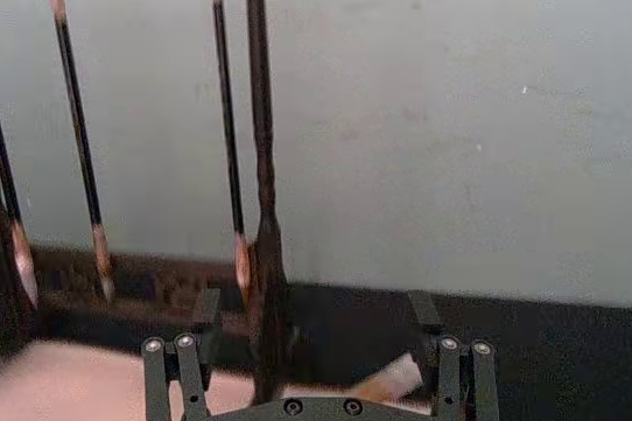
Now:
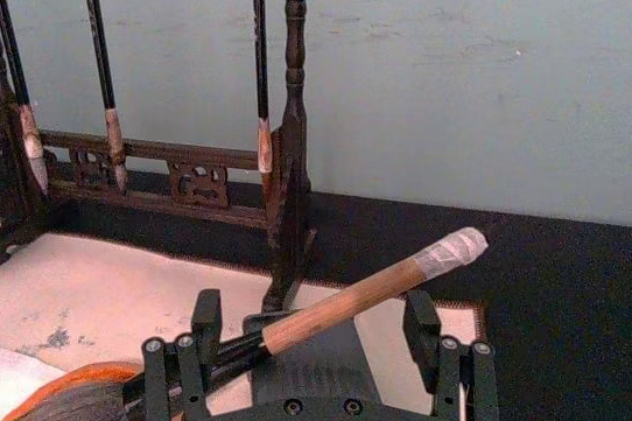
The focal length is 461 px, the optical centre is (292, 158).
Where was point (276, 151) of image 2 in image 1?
[253, 264]
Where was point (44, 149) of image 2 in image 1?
[35, 264]
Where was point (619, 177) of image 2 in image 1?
[588, 258]
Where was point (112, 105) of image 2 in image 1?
[99, 221]
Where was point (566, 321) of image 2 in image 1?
[545, 416]
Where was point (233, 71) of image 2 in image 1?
[216, 171]
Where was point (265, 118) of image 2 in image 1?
[241, 233]
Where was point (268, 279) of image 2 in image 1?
[251, 387]
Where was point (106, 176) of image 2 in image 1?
[94, 287]
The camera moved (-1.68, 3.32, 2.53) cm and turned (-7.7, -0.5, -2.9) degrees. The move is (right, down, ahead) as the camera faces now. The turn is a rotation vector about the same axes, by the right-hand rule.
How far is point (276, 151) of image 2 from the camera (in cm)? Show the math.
Match in image 1: (253, 264)
Lens distortion: small
Corrected for the turn = (253, 264) rotated by (7.7, 0.5, 2.9) degrees = (254, 198)
Shift in y = 198 - 151 = 47 px
Pixels from centre = 198 - 158 = 40 px
Depth = (focal length × move down - pixels from centre × move ahead) / shift = (461 × 3.32 - 40 × 2.53) / 47 = (1530.52 - 101.2) / 47 = 1429.32 / 47 = 30.4 cm
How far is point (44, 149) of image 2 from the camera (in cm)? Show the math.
Match in image 1: (35, 264)
Lens distortion: small
Corrected for the turn = (35, 264) rotated by (7.7, 0.5, 2.9) degrees = (42, 187)
Shift in y = 187 - 149 = 38 px
Pixels from centre = 187 - 158 = 29 px
Depth = (focal length × move down - pixels from centre × move ahead) / shift = (461 × 3.32 - 29 × 2.53) / 38 = (1530.52 - 73.37) / 38 = 1457.15 / 38 = 38.3 cm
